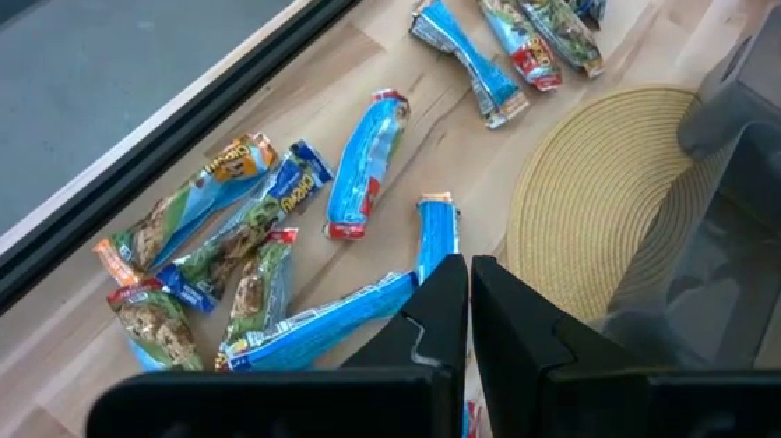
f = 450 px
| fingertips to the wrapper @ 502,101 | 297 millimetres |
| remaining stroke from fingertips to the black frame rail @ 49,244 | 161 millimetres |
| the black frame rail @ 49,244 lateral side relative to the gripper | left |
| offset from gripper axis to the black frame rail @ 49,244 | left 253 millimetres / down 72 millimetres |
